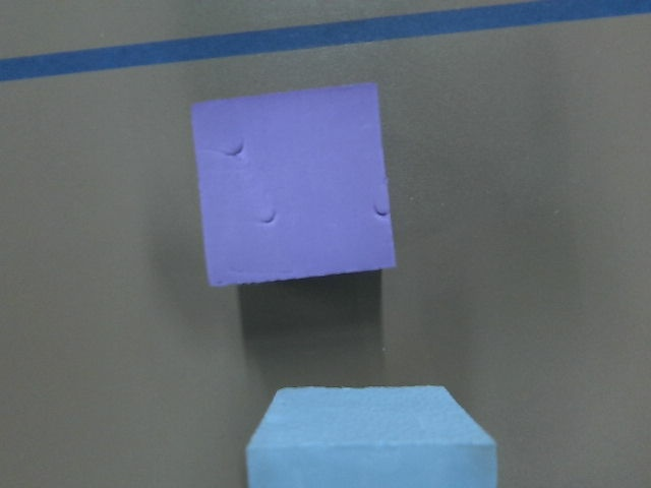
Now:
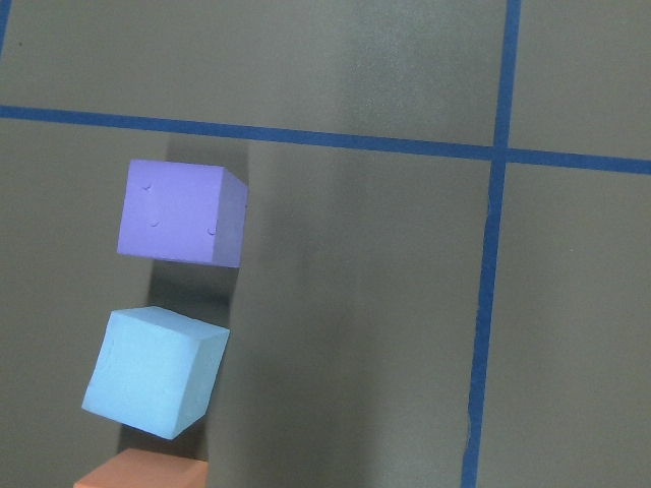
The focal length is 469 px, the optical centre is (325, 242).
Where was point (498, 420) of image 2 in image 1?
out of view
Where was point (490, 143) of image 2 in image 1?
out of view
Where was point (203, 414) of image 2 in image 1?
out of view
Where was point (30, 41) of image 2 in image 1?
out of view
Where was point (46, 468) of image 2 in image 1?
out of view
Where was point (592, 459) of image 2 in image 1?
out of view
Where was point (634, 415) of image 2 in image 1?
out of view
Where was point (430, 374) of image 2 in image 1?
out of view
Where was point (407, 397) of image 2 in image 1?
out of view
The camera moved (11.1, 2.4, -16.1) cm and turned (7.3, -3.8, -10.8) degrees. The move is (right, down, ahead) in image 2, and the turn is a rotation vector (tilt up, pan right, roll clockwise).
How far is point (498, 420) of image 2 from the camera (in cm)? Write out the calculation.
In image 1: out of view, so can't triangulate
Depth by eye ≈ 31.7 cm
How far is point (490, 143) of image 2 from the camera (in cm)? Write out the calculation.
In image 1: out of view, so can't triangulate
Depth by eye ≈ 33.5 cm
